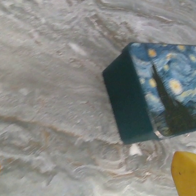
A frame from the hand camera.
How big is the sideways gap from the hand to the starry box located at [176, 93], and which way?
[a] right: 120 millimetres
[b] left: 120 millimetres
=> a
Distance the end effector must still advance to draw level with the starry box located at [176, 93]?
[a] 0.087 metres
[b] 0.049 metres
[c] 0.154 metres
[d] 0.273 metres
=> c
